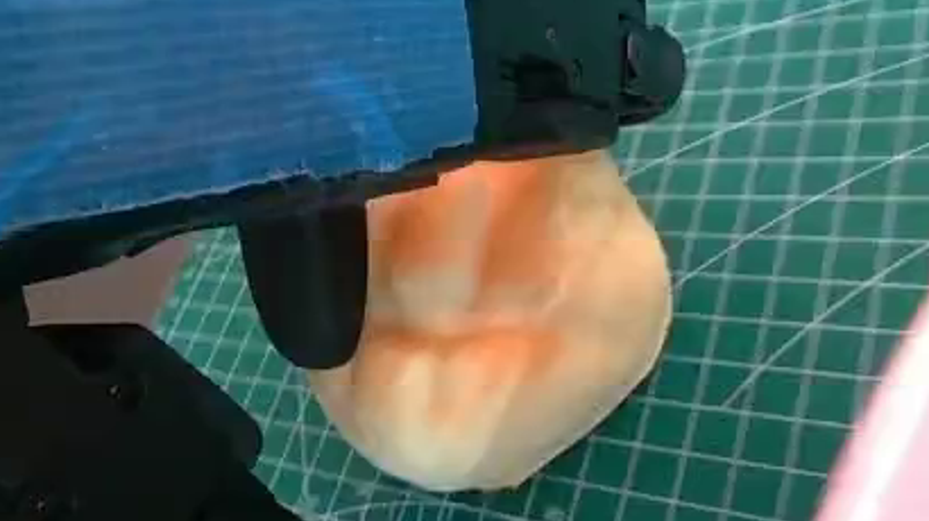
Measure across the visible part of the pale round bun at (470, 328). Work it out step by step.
True size ≈ 6.8 cm
Edges: (329, 414), (649, 220)
Apparent size = √((649 - 329)² + (414 - 220)²) = 374 px
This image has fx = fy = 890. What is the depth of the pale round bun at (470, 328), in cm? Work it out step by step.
Depth = focal length × true size / apparent size = 890 × 6.8 / 374 = 16.2 cm
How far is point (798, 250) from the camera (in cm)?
18.1
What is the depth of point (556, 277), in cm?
15.1
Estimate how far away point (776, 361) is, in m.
0.172
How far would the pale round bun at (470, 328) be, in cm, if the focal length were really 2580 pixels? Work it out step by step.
Depth = focal length × true size / apparent size = 2580 × 6.8 / 374 = 46.9 cm
